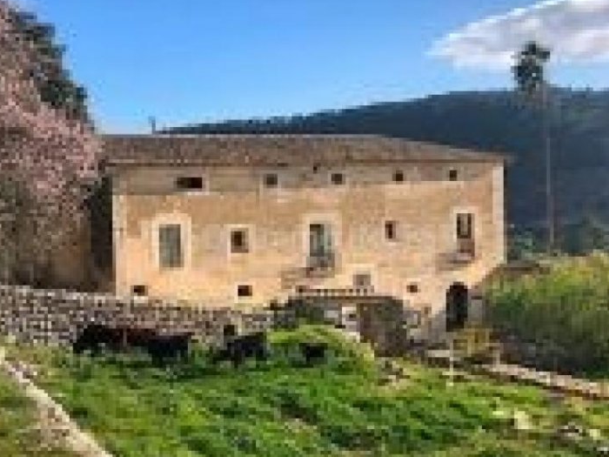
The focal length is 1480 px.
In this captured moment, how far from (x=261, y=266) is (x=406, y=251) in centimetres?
566

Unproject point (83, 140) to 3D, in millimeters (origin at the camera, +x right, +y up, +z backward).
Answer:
(-6014, 2396, -40421)

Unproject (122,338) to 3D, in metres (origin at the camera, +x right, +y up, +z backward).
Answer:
(-3.53, -2.12, -28.71)

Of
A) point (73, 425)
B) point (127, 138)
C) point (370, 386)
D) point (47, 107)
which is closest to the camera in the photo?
point (73, 425)

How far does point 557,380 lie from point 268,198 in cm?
1801

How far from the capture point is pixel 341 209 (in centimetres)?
4806

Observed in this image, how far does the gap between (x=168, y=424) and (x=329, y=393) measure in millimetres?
4324

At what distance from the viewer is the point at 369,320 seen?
36189mm

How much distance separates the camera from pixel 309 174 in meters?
47.5

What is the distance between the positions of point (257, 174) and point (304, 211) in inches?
80.6

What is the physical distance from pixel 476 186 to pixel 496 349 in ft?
51.7

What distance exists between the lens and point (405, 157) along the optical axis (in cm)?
4929

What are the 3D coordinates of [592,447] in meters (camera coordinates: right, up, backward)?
(4.48, -3.42, -23.10)

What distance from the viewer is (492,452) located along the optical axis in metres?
22.3

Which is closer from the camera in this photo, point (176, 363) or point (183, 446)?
point (183, 446)

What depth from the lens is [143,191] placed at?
146 ft

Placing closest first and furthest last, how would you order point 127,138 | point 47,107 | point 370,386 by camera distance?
point 370,386, point 47,107, point 127,138

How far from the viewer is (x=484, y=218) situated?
51.8 metres

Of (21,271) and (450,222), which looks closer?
(21,271)

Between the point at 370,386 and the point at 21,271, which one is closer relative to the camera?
the point at 370,386

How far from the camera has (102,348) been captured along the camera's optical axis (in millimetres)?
28505

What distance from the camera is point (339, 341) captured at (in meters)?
28.9

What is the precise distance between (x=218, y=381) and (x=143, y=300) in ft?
24.0
